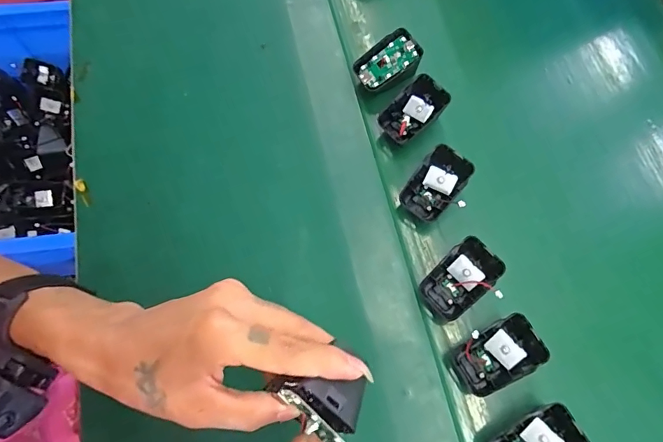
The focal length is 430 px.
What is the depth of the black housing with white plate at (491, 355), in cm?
35.4
